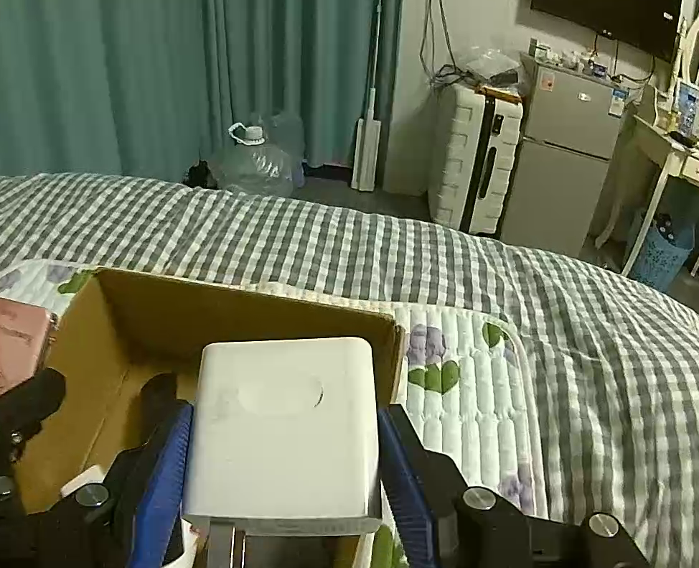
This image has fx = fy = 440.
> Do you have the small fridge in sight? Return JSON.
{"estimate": true}
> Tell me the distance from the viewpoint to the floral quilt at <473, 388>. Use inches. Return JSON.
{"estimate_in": 13.7}
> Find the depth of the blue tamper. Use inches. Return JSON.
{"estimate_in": null}
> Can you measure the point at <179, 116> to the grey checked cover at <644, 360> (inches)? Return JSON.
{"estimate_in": 76.6}
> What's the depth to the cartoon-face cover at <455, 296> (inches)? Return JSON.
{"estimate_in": null}
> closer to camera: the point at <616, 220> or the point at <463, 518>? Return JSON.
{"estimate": "point at <463, 518>"}
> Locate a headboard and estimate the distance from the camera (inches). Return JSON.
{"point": null, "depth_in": null}
